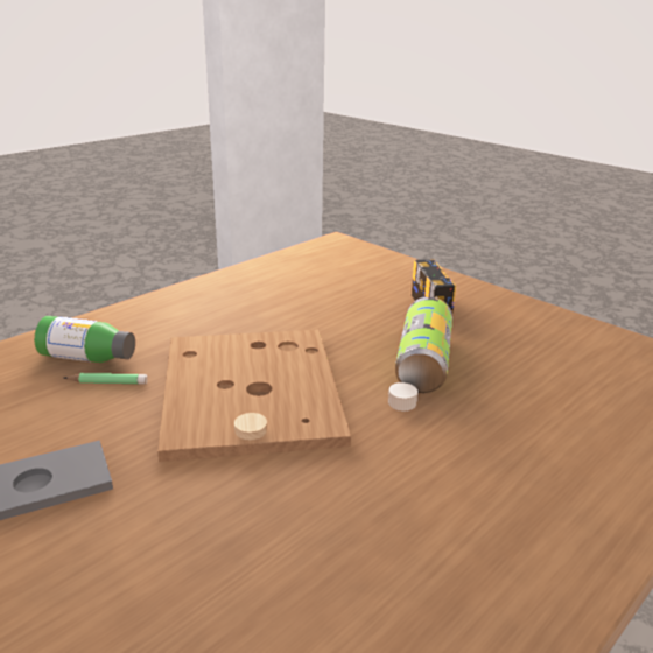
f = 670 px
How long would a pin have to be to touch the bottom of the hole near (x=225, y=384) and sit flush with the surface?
0.6 cm
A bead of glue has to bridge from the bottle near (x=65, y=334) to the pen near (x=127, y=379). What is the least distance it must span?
2.2 cm
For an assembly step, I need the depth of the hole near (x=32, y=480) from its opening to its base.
0.7 cm
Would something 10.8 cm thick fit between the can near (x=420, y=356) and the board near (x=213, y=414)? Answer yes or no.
no
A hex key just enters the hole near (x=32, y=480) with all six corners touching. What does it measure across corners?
3.0 cm
